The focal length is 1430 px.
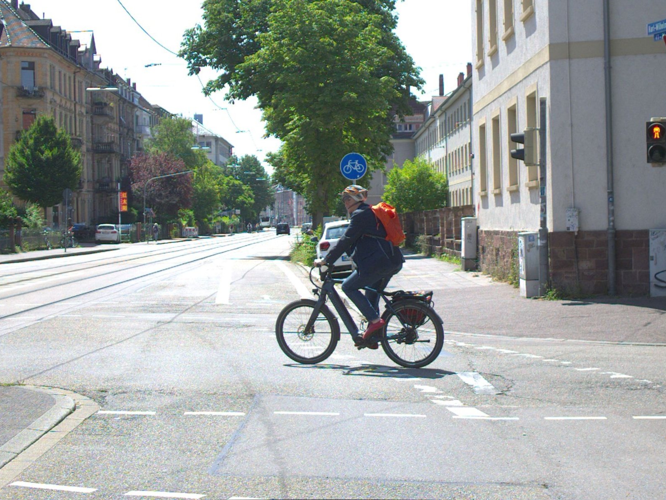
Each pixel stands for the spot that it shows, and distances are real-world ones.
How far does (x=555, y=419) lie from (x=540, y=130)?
41.4ft

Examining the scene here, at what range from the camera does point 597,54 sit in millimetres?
23033

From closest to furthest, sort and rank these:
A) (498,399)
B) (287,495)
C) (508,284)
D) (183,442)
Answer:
1. (287,495)
2. (183,442)
3. (498,399)
4. (508,284)

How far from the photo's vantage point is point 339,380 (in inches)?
538

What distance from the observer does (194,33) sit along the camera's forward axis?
61575mm

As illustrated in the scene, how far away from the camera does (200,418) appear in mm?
11085

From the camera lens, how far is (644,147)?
2286cm

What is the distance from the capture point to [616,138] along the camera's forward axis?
23003 mm

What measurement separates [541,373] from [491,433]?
147 inches

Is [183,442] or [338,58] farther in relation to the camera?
[338,58]

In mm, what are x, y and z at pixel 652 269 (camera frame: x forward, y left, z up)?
(22803, -5095, -310)

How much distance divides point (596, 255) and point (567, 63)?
3129 mm

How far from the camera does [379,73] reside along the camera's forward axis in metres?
50.9

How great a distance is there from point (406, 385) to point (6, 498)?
18.8ft

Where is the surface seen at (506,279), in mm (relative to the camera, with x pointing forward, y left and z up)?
(29734, -3619, -605)

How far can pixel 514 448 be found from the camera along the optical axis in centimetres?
987

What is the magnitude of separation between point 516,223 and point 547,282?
19.6 ft

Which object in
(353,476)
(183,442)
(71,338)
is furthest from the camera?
(71,338)

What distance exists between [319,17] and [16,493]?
45771mm

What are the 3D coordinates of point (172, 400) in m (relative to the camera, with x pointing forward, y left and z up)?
(12.04, 1.36, -1.26)

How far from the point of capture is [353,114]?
5062 centimetres

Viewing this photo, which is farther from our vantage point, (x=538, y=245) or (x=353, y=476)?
(x=538, y=245)

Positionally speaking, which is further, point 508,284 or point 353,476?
point 508,284
